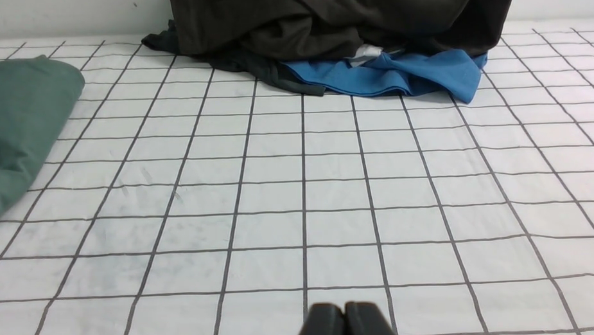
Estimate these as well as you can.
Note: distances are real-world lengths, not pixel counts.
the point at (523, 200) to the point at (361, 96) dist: 21.2 cm
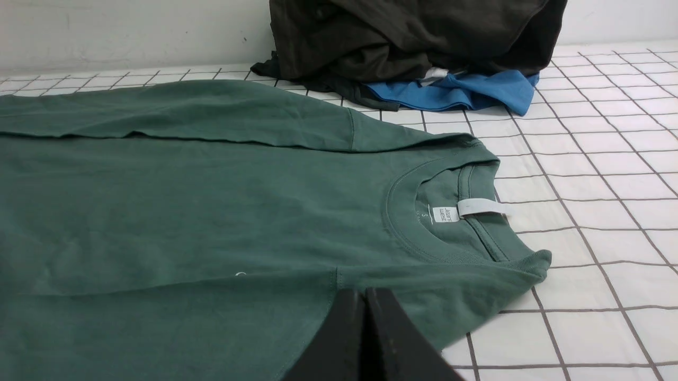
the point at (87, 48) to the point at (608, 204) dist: 74.9 cm
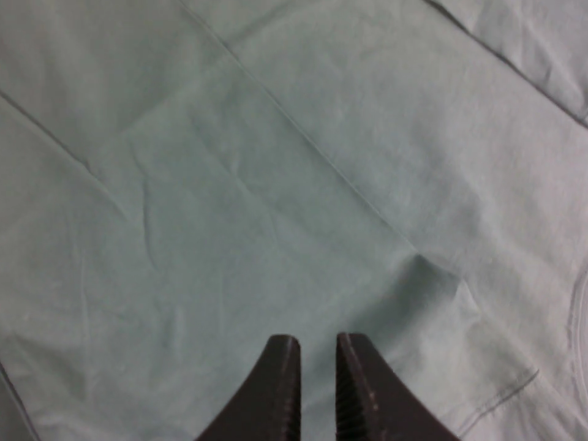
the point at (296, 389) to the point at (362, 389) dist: 1.1 cm
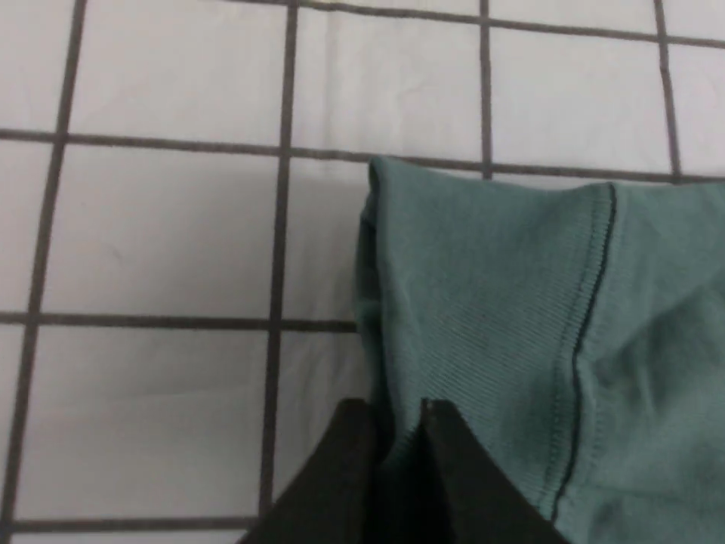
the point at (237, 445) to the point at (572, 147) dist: 10.2 cm
